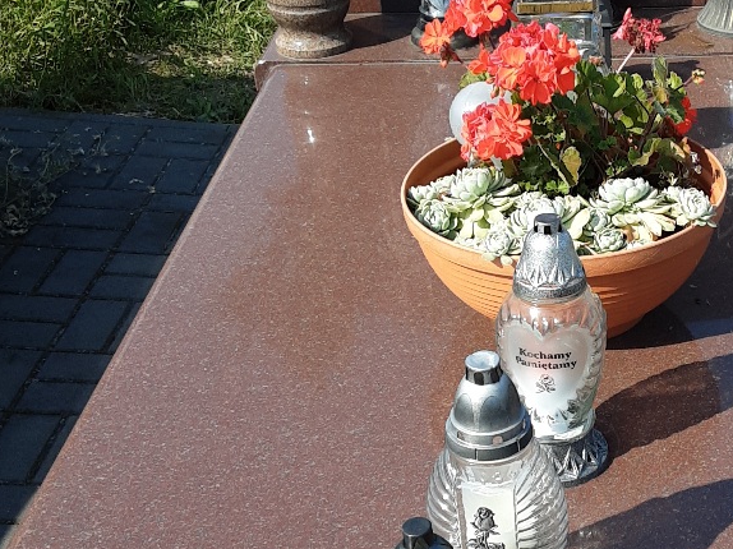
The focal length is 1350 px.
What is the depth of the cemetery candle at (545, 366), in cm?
128.5
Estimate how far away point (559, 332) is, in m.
1.230
